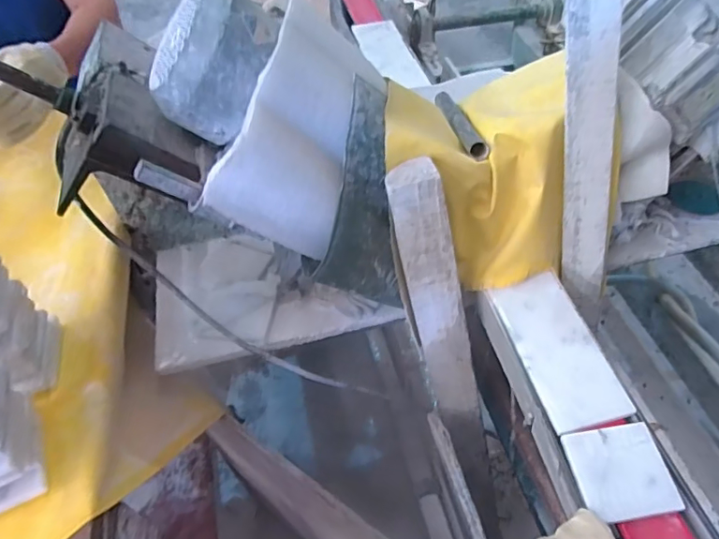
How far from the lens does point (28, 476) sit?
57.1cm

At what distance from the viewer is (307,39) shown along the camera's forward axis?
0.608m

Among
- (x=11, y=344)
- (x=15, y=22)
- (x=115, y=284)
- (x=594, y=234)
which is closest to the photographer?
(x=11, y=344)

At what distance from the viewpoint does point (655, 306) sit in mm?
1399

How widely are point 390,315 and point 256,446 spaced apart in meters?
0.282

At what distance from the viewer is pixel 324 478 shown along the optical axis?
1.404m

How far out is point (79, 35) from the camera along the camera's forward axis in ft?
3.267

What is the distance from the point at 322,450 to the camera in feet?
4.727

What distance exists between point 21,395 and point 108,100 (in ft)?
1.120

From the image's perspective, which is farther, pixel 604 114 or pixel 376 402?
pixel 376 402

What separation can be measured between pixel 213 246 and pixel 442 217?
1.508 feet

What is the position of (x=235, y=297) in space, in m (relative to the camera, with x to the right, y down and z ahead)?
(-0.184, 0.046, 0.827)

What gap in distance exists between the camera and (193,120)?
60.2cm

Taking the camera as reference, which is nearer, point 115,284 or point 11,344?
point 11,344

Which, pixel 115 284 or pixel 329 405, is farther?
pixel 329 405

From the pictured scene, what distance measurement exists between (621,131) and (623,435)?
393 millimetres

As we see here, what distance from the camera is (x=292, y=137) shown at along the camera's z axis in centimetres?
58.9

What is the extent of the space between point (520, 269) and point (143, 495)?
0.855 m

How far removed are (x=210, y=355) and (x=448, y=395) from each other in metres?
0.361

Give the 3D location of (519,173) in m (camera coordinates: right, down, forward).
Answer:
(0.215, -0.125, 0.692)

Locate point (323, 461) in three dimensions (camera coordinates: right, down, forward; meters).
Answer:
(-0.094, 0.532, 1.424)

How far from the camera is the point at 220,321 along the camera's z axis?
2.627ft

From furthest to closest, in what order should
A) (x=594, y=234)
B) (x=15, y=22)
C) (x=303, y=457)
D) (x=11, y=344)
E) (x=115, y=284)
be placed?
(x=303, y=457) > (x=15, y=22) > (x=115, y=284) > (x=594, y=234) > (x=11, y=344)
